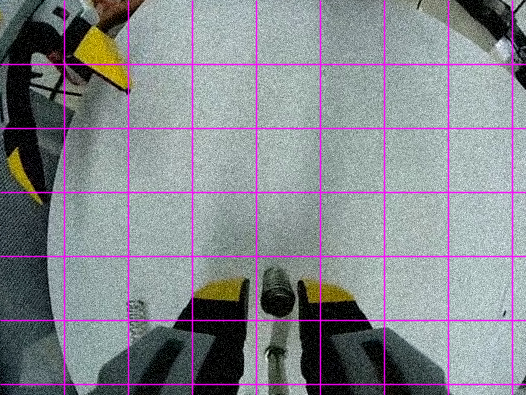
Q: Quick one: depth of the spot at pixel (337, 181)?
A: 154 millimetres.
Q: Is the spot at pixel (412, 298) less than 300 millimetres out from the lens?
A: Yes.
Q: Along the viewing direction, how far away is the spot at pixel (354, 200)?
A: 151 millimetres.
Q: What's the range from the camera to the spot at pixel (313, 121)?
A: 162 millimetres.
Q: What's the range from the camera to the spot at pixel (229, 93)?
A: 167 millimetres.
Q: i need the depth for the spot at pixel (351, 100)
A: 164 millimetres.
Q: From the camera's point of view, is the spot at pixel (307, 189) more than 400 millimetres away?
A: No.
